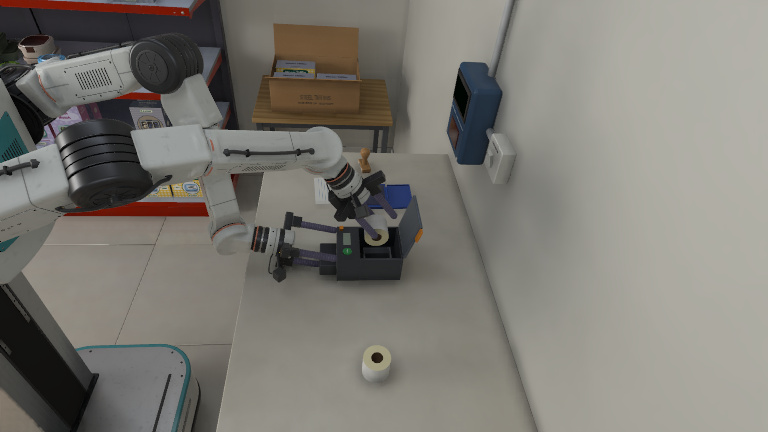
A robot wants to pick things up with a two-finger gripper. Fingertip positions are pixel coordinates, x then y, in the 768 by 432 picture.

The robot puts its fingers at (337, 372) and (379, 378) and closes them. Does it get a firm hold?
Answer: No

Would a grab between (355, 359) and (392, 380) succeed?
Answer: Yes

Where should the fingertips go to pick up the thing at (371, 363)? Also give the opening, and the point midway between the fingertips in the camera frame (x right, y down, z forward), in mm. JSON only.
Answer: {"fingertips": [[358, 363], [394, 368]], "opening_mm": 75, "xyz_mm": [-16, 313, 946]}

